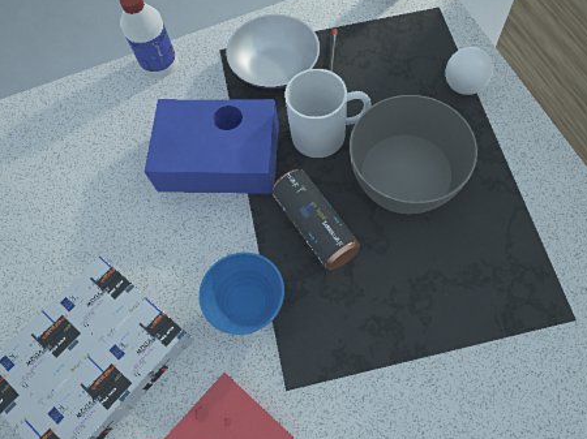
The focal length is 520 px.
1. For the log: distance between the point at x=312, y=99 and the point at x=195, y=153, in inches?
7.2
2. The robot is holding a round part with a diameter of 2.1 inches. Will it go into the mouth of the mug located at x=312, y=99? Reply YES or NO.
YES
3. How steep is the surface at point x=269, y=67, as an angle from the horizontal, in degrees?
0
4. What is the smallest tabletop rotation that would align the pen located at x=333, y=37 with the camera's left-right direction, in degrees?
84
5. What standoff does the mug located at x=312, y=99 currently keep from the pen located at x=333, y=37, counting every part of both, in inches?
1.4
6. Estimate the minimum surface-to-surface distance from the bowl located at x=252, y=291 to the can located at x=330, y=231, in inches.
2.2
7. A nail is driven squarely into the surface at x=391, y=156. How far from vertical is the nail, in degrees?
0
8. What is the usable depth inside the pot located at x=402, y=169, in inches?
2.6
